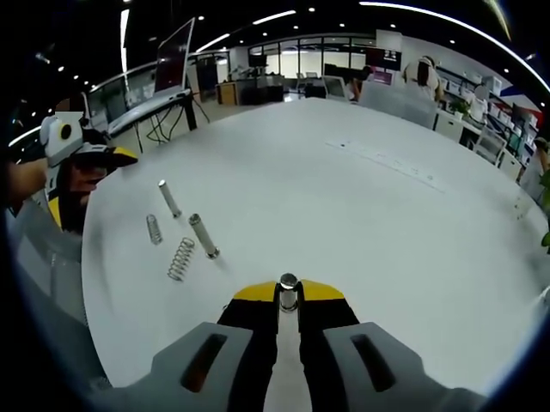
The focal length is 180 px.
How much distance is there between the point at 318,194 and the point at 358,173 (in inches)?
4.02

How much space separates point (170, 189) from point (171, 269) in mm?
175

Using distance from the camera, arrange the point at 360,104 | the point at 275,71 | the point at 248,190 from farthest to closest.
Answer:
the point at 275,71, the point at 360,104, the point at 248,190

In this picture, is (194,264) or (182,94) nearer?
(194,264)

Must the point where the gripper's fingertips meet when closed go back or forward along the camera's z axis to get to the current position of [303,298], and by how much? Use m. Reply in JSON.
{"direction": "back", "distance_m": 0.035}

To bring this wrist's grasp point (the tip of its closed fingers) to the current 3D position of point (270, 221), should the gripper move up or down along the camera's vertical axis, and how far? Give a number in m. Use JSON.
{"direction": "up", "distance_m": 0.038}

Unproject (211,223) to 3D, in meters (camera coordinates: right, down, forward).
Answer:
(-0.093, 0.029, 0.226)

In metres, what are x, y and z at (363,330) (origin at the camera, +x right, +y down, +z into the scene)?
(0.033, 0.053, 0.055)

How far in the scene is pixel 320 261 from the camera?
0.180m

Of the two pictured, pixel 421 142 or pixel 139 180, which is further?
pixel 421 142

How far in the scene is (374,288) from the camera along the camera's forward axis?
14.9 cm

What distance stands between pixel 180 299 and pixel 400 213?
301 mm

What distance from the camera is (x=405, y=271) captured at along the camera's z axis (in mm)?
158

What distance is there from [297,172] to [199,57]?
6295mm

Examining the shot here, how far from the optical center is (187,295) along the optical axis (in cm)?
14.8

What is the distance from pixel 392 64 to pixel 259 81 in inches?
139.56

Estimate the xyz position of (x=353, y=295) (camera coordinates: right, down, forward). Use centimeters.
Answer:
(6.7, 9.0, 14.7)

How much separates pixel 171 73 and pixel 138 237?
0.521m

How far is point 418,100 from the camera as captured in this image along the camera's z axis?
0.676 m

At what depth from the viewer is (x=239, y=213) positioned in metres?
0.239

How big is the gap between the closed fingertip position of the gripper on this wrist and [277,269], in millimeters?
51

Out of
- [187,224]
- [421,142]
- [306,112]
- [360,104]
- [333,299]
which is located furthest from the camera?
[360,104]

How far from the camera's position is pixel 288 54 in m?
4.447

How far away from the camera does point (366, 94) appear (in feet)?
2.822

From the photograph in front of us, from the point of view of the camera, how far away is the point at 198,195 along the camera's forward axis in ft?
0.896

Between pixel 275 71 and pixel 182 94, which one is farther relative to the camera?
pixel 275 71

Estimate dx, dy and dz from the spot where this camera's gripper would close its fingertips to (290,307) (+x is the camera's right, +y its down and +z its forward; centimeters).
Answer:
(0.2, 3.0, 1.3)
